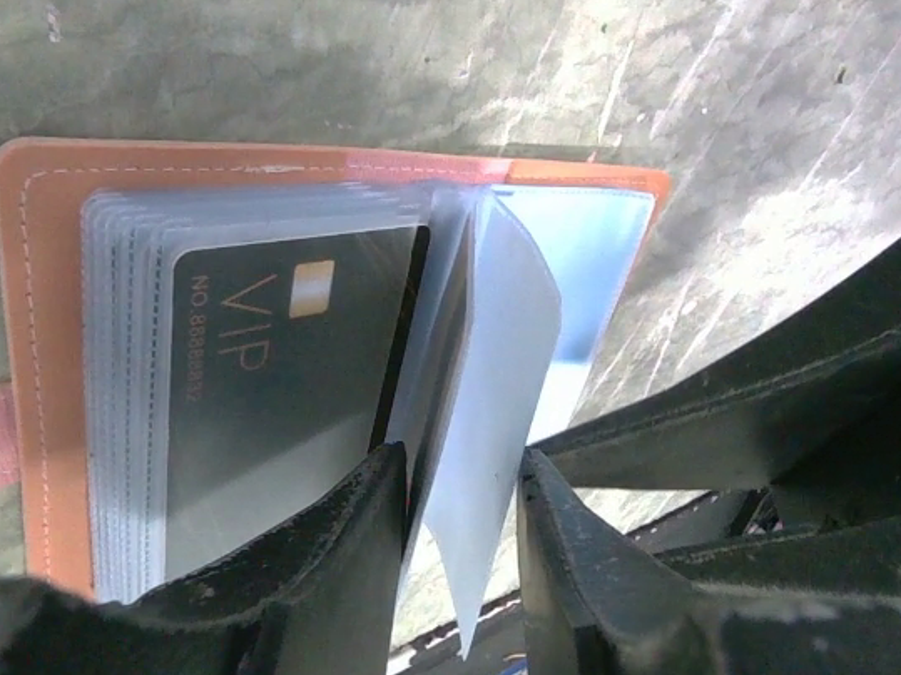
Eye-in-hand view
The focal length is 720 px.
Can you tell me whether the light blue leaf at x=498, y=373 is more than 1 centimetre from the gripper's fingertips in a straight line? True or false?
true
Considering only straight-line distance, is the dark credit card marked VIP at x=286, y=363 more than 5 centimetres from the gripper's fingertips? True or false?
false
